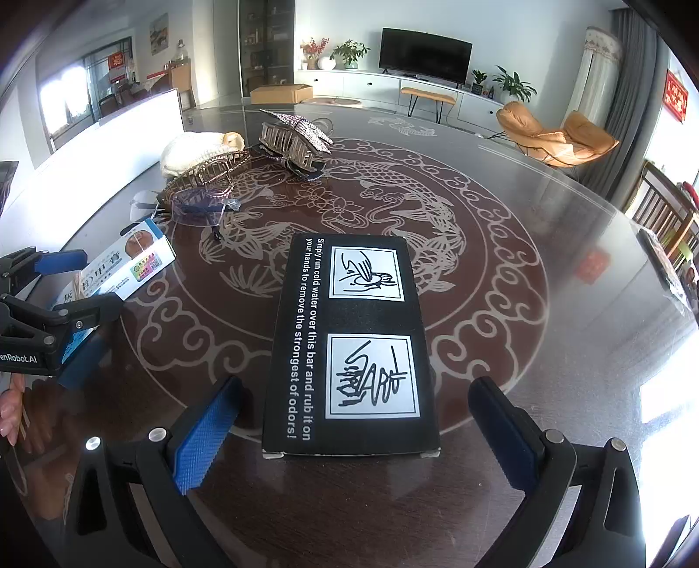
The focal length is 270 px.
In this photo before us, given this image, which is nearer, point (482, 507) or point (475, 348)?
point (482, 507)

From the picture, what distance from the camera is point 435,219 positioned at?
0.705 feet

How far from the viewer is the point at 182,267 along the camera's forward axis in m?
0.167

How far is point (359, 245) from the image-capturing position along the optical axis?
0.475 feet

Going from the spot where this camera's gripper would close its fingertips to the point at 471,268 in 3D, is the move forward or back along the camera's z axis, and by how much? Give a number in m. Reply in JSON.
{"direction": "forward", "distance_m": 0.054}

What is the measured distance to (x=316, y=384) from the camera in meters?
0.097

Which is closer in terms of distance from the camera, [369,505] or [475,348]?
[369,505]

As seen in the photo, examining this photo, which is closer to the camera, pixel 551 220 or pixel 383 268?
pixel 383 268

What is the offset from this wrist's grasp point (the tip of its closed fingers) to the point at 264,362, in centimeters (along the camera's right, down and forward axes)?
(-4.5, -0.4, 0.2)

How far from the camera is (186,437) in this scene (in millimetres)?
65

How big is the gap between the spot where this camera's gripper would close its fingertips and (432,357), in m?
0.044

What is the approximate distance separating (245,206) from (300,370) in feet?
0.560

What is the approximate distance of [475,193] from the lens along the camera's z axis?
0.836 feet

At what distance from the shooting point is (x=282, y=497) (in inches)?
3.67

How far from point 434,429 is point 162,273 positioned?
0.643 feet

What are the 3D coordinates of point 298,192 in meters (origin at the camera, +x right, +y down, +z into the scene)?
(-0.047, -0.096, 0.227)

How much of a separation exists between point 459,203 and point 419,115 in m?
2.525

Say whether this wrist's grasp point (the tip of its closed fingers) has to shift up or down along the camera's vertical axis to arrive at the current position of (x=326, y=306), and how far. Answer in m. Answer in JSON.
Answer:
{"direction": "up", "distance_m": 0.033}

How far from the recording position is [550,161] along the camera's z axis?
1.284 m

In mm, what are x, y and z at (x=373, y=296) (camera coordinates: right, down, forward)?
(10, -1, 124)

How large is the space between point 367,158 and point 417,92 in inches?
90.64

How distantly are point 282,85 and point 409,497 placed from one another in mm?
3117

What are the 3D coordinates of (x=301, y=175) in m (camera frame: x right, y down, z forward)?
(-0.047, -0.118, 0.236)

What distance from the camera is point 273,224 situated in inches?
7.73

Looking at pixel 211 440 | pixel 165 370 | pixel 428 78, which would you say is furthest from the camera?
pixel 428 78

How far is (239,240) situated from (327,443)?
0.155 m

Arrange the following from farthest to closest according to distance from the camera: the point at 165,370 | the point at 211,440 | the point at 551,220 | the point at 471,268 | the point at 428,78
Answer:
the point at 428,78 → the point at 551,220 → the point at 471,268 → the point at 165,370 → the point at 211,440
